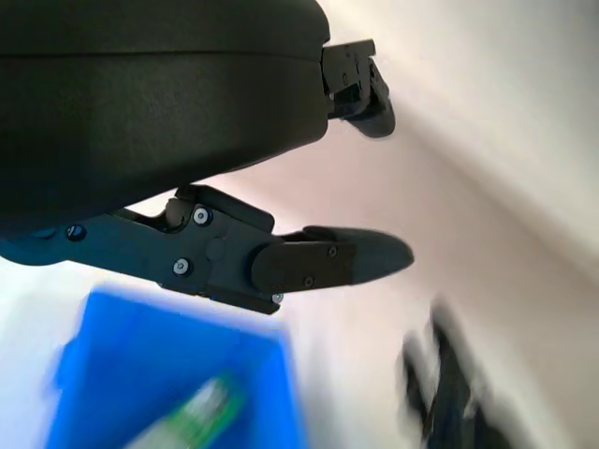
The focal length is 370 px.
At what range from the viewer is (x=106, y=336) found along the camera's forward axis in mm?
249

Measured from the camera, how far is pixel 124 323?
0.253 meters

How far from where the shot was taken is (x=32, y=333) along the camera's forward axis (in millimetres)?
255

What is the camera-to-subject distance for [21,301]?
262 millimetres

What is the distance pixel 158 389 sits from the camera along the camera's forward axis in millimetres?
291

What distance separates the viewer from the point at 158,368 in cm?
28.7

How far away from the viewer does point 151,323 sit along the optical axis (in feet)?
0.865

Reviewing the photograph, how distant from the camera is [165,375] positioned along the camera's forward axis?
29.3 centimetres
